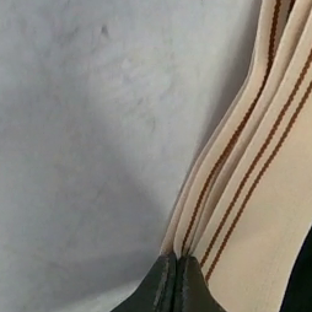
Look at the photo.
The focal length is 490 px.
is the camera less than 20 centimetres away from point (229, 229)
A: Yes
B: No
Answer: A
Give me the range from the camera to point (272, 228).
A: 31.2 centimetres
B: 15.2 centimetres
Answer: B
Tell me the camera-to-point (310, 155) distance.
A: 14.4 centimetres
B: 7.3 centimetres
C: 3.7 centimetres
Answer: A
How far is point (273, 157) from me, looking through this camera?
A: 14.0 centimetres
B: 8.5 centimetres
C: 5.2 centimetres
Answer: A
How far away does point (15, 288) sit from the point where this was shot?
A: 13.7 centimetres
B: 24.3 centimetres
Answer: A
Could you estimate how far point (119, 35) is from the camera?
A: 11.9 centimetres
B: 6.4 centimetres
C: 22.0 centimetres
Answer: A
